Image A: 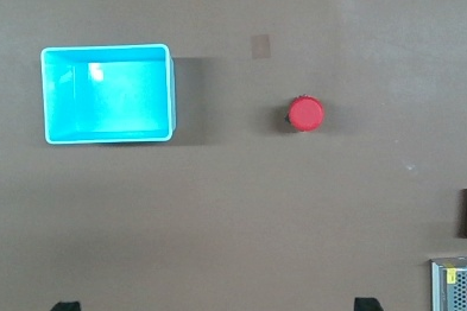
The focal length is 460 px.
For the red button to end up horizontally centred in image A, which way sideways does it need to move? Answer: left
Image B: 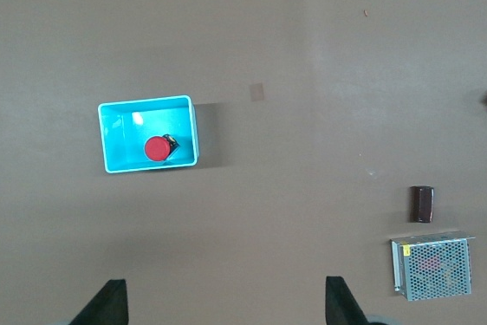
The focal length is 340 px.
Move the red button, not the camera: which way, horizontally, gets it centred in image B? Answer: right
